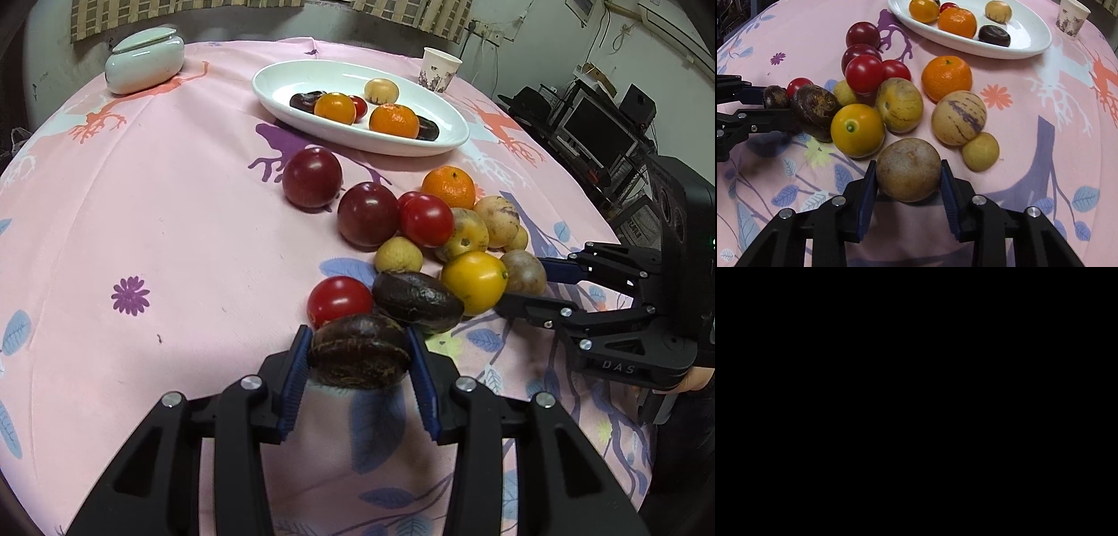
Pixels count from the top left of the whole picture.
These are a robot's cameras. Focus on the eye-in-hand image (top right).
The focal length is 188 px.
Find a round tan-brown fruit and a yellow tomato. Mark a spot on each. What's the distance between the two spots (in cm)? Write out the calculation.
Round tan-brown fruit: at (908, 170), depth: about 9.8 cm
Yellow tomato: at (858, 129), depth: about 11.6 cm
Difference in the image plane: about 3.9 cm
Depth difference = 11.6 - 9.8 = 1.8 cm
Distance = sqrt(difference in the image plane^2 + depth difference^2) = sqrt(3.9^2 + 1.8^2) = 4.3 cm
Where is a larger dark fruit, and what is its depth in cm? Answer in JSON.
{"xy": [815, 111], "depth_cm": 12.4}
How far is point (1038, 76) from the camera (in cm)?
18.7
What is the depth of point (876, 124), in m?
0.12
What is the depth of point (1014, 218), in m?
0.07
